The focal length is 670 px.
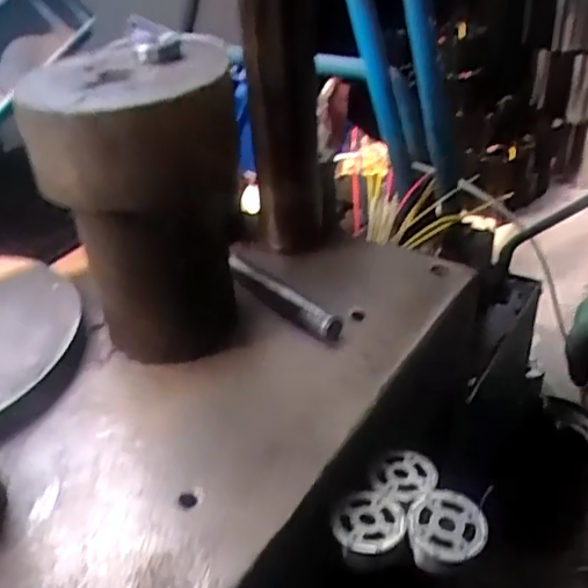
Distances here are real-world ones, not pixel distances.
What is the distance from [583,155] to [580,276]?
36.5 centimetres

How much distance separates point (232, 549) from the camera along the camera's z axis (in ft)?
1.297

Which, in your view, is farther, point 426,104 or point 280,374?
point 426,104

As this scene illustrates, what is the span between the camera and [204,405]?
1.635 ft

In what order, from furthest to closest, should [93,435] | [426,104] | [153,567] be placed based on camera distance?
[426,104]
[93,435]
[153,567]

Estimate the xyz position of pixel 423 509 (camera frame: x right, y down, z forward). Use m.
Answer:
(0.089, 0.147, 0.458)

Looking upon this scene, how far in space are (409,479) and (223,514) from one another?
0.145 meters

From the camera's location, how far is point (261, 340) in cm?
57.5

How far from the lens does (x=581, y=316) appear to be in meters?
0.635

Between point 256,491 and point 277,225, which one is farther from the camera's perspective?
point 277,225

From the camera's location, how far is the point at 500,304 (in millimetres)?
815

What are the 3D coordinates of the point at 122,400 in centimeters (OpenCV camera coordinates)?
(-12.9, 8.0, 50.2)

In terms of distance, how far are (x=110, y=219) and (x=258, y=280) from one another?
18.3cm

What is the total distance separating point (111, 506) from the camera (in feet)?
1.396

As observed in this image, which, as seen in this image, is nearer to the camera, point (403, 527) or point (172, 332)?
point (403, 527)

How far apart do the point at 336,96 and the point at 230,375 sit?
1.871ft

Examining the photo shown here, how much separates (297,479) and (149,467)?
10.1 centimetres

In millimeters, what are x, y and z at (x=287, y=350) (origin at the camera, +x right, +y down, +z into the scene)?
(-6, 47, 554)

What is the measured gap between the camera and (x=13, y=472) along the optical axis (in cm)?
45.7

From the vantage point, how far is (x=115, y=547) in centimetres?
40.1

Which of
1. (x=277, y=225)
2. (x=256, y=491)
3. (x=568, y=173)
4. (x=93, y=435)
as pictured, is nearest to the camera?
(x=256, y=491)

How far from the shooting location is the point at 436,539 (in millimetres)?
439

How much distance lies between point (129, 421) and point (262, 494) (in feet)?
0.395
